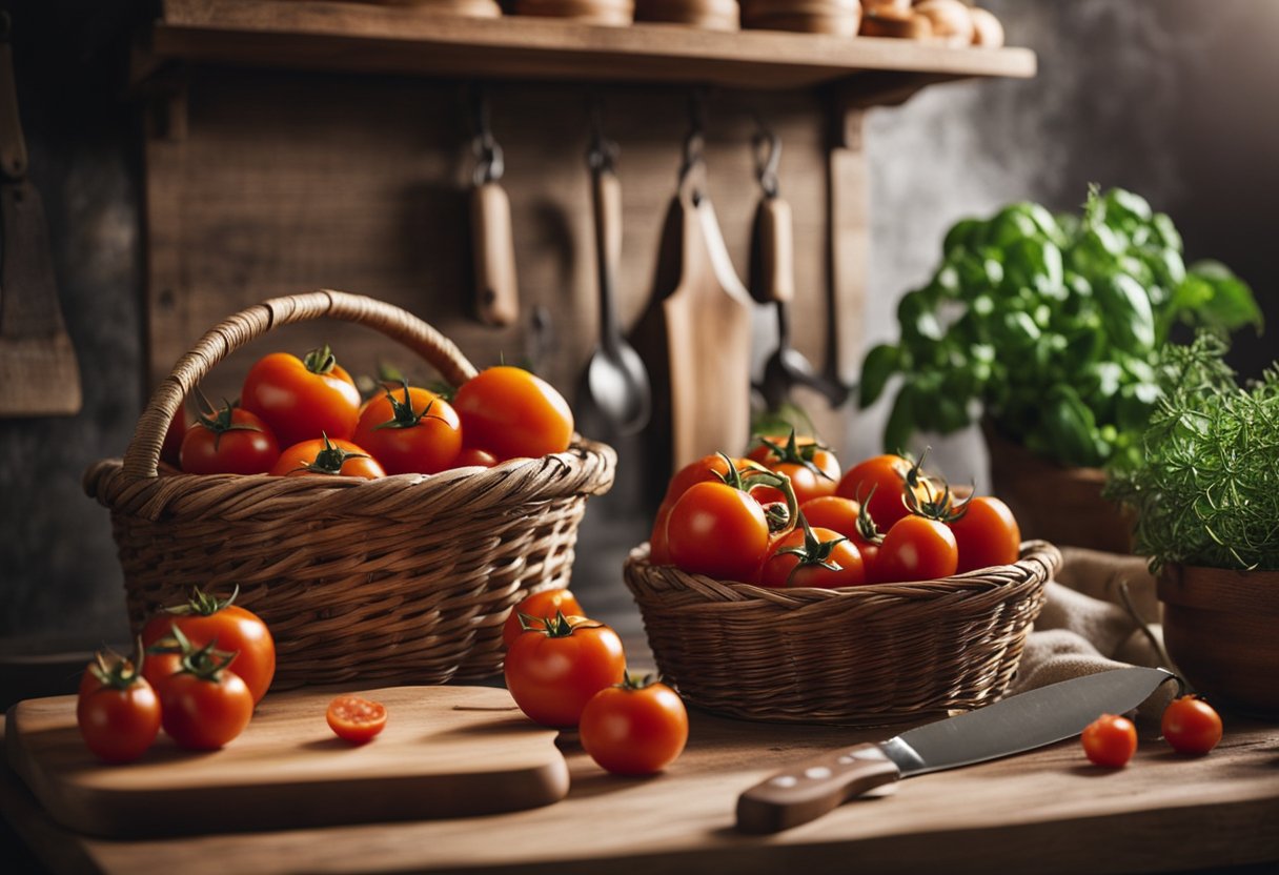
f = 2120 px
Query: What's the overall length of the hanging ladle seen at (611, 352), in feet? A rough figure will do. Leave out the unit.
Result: 1
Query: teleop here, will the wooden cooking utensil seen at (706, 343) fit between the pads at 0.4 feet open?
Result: yes
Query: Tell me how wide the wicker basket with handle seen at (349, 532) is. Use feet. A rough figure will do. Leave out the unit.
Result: 1
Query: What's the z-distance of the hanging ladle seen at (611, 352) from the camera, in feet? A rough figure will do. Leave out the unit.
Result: 6
